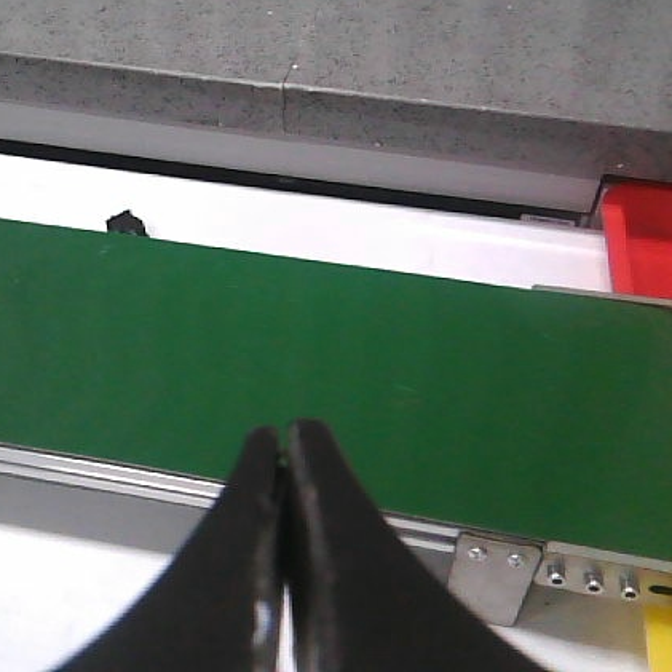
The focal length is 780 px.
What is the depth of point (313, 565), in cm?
7.9
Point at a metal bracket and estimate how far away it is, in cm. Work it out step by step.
Position in the image: (492, 569)
Edges: (452, 570), (528, 587)
Apparent size = sqrt((528 - 452)^2 + (587 - 570)^2) = 78 px
Real size ≈ 3.2 cm
Depth = focal length * real size / apparent size = 780 * 3.2 / 78 = 32.0 cm
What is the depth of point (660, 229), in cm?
53.6
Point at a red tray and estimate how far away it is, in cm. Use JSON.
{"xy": [669, 237], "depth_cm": 53.8}
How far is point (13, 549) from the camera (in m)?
0.382
